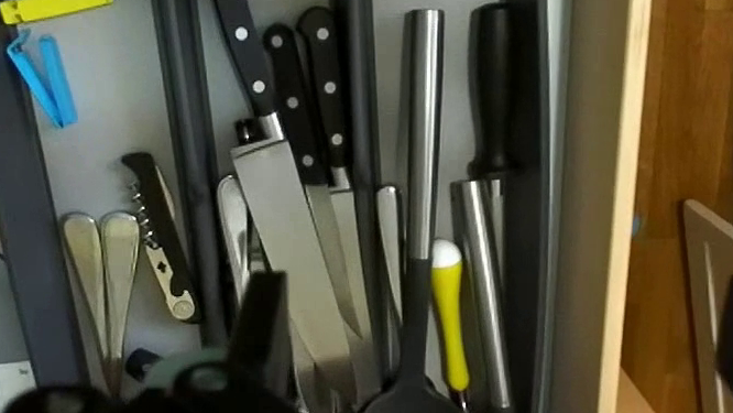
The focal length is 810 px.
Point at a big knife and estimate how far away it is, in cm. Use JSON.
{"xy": [266, 172], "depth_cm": 52.0}
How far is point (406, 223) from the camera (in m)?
0.53
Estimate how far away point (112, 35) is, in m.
0.50
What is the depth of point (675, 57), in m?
1.27
